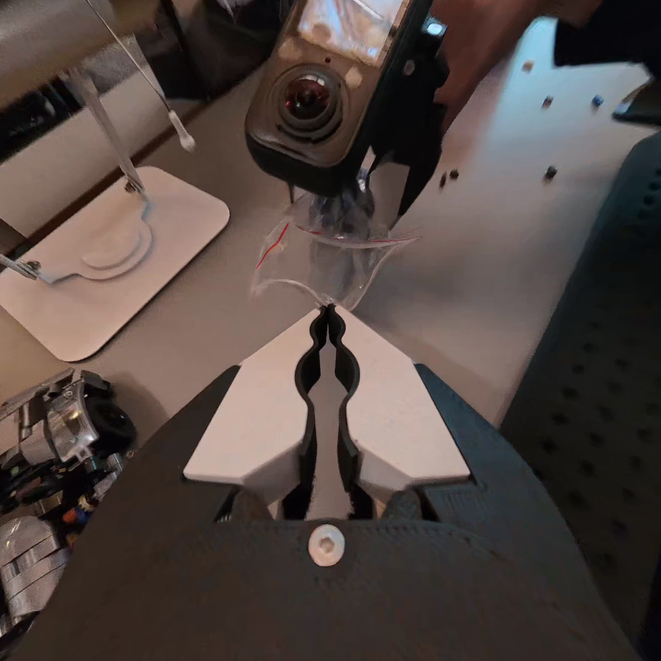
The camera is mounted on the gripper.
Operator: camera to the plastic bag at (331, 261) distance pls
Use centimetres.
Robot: Roughly 17.0 centimetres from the viewpoint.
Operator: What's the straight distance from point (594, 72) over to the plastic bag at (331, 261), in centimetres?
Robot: I'd say 50.6 centimetres.
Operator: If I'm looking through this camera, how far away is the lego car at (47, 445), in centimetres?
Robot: Depth: 18.7 centimetres.
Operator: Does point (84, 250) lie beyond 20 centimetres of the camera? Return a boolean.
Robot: True
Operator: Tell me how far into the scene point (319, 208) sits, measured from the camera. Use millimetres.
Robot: The camera is 158 millimetres from point (319, 208).
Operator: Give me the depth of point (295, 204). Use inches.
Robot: 6.6 inches.
